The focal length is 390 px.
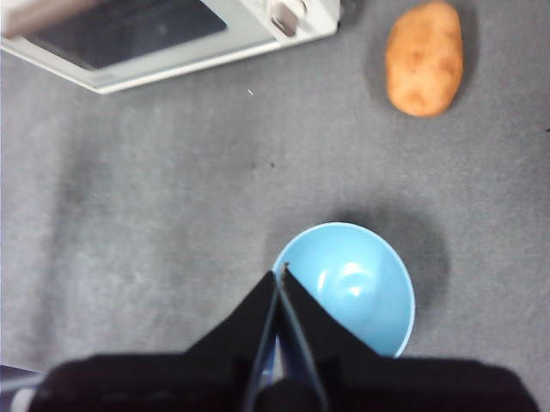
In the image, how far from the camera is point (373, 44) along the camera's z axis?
0.389m

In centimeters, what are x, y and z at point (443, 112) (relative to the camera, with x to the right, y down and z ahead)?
(14.2, -8.1, 34.3)

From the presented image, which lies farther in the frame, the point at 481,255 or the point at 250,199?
the point at 250,199

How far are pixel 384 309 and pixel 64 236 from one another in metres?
0.477

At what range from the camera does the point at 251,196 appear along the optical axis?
0.425 metres

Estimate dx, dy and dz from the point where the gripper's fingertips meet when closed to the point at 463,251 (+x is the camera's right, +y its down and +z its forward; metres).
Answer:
(0.147, 0.012, 0.181)

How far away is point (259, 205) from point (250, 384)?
34.5cm

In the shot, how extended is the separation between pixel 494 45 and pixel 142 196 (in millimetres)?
424

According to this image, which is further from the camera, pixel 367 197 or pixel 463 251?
pixel 367 197

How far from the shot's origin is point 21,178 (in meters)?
0.658

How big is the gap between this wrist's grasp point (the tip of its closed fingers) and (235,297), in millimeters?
293

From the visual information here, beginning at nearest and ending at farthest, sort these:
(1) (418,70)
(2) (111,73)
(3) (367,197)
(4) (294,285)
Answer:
(4) (294,285) < (1) (418,70) < (3) (367,197) < (2) (111,73)

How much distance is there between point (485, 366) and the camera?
0.192ft

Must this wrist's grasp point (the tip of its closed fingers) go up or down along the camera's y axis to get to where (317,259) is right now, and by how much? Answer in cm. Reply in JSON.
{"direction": "down", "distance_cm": 2.4}

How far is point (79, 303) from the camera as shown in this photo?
1.741 feet

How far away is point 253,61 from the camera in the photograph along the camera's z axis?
45.8 cm

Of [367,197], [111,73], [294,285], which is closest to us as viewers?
[294,285]

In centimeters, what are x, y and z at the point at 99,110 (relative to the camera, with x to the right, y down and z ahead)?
(-27.5, -14.3, 58.7)

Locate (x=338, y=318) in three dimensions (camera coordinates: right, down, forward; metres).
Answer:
(0.050, 0.102, 0.349)

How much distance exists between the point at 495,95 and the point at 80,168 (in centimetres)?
54.6

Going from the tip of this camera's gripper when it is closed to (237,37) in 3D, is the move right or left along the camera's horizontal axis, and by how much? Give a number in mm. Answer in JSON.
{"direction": "left", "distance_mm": 46}

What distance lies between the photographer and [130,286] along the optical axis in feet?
1.610

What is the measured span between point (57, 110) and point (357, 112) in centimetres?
52.0

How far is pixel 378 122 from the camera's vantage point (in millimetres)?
370

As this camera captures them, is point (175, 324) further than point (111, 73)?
No

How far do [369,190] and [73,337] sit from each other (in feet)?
1.453

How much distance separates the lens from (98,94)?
596 millimetres
